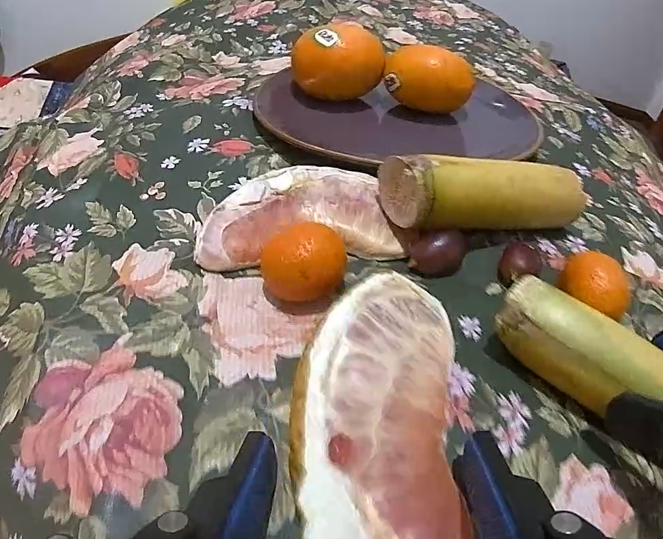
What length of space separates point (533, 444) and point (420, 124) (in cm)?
22.0

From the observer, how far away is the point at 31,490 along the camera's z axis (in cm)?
9.9

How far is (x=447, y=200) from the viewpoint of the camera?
16.9cm

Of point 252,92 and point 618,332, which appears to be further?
point 252,92

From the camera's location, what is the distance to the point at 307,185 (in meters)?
0.192

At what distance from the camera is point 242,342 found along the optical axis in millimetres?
151

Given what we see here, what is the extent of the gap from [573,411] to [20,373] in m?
0.212

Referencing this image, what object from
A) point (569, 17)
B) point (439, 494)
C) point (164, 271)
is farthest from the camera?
point (569, 17)

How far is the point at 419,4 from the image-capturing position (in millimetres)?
526

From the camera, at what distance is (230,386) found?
13.7cm

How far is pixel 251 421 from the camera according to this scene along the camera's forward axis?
12.9 cm

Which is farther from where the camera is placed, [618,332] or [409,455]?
[618,332]

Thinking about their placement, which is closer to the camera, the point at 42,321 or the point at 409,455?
the point at 409,455

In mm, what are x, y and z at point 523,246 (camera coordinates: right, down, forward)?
(87, -13, 180)

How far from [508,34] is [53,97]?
0.850 metres

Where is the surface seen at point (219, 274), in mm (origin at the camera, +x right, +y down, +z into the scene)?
(-47, 1, 173)

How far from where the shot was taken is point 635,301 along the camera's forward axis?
17.8 centimetres

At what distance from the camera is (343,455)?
101 millimetres

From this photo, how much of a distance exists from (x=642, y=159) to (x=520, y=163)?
255 mm

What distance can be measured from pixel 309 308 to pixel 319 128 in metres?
0.141

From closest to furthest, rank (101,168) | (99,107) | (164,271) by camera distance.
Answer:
(164,271) → (101,168) → (99,107)

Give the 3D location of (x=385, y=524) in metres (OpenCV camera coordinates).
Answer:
(0.012, 0.061, 0.088)

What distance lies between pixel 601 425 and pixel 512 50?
524 mm
